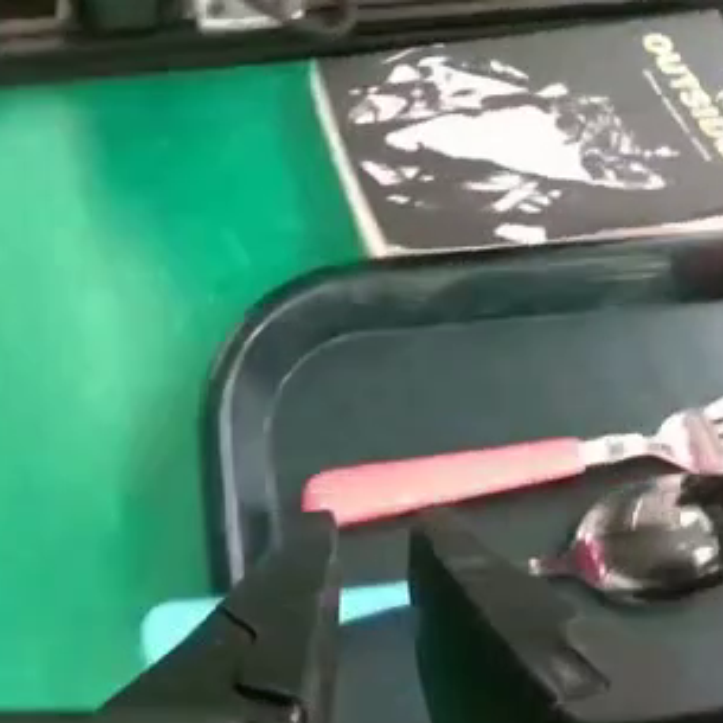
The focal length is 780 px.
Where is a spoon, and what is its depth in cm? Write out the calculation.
Location: (676, 532)
Endpoints: (637, 485), (674, 597)
Apparent span = sqrt((674 - 637)**2 + (597 - 485)**2) = 118 px
Actual span ~ 3.9 cm
Depth = focal length * actual span / apparent span = 780 * 3.9 / 118 = 25.8 cm
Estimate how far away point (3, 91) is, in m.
0.370
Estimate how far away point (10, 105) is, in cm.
36.5
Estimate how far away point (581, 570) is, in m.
0.250
